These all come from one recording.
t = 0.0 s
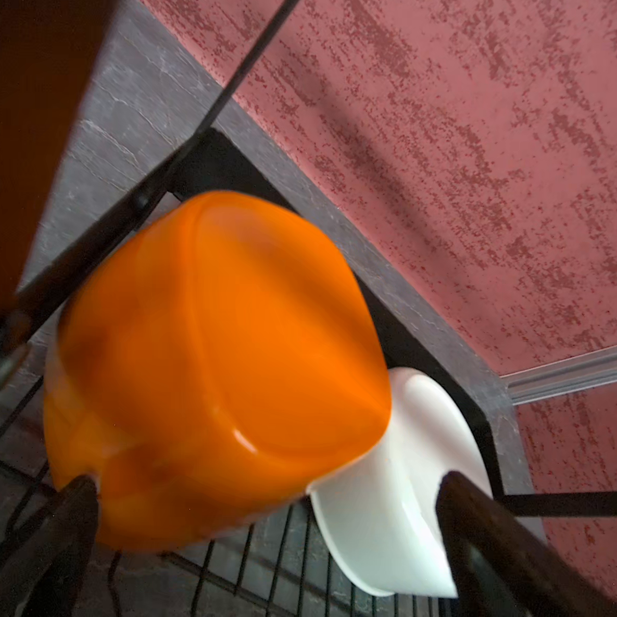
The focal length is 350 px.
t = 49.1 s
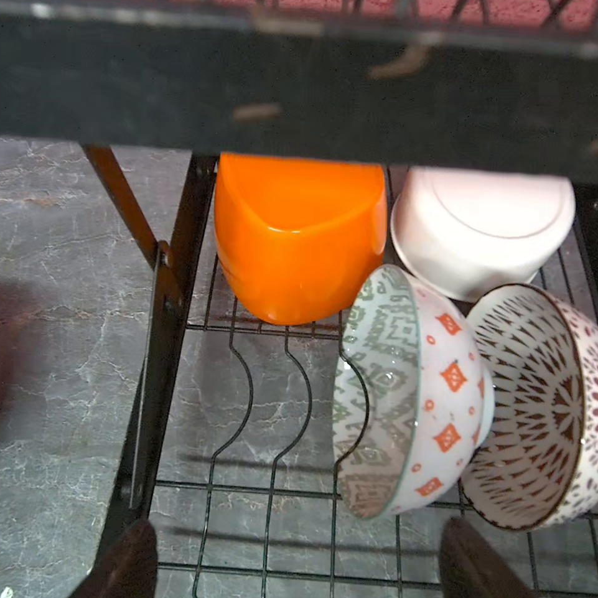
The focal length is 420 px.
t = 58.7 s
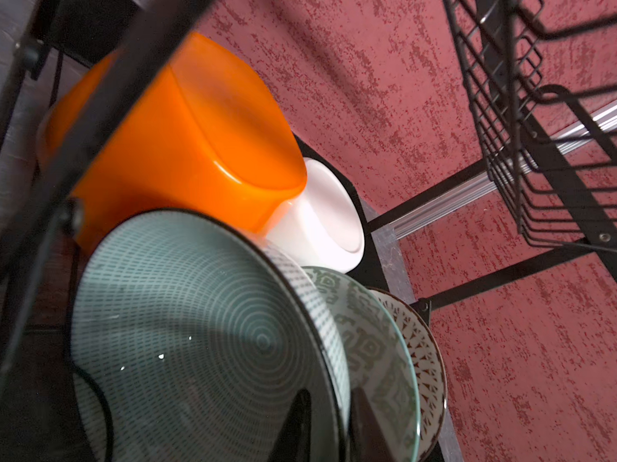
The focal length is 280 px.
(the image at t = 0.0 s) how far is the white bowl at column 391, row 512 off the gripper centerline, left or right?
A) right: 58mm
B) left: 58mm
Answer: A) right: 58mm
